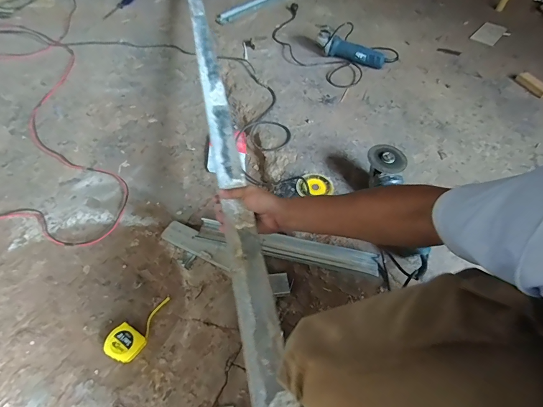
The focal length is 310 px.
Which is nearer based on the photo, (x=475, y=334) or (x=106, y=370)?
(x=475, y=334)

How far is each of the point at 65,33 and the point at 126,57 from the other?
327 mm

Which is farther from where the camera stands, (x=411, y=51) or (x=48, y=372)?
(x=411, y=51)

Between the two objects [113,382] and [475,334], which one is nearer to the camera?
[475,334]

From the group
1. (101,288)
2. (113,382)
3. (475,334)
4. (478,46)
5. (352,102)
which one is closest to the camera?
(475,334)

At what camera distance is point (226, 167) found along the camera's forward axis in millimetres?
592

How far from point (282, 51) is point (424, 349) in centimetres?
121.3

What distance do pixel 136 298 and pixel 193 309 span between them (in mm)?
129

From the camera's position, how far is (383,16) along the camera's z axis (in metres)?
1.412

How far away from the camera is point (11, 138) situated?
2.903 feet

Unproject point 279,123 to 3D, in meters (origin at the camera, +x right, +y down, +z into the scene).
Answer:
(0.025, -0.247, 0.958)

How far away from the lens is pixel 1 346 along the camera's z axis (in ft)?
1.986

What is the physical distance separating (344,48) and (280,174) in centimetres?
63.5

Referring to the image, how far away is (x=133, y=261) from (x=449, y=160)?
888mm

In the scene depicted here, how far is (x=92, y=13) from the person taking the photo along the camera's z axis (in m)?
1.301

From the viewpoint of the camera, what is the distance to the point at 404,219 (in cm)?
41.7

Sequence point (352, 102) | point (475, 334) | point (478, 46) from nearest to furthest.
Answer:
point (475, 334) → point (352, 102) → point (478, 46)

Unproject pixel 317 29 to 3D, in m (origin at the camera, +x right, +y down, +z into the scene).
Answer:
(0.174, -0.670, 1.197)

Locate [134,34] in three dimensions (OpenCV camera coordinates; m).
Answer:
(-0.553, -0.682, 1.250)

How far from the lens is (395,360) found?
20.7cm

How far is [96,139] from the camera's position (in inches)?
36.02

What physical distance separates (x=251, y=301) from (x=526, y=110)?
117.2 centimetres

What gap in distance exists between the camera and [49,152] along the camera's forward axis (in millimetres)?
875
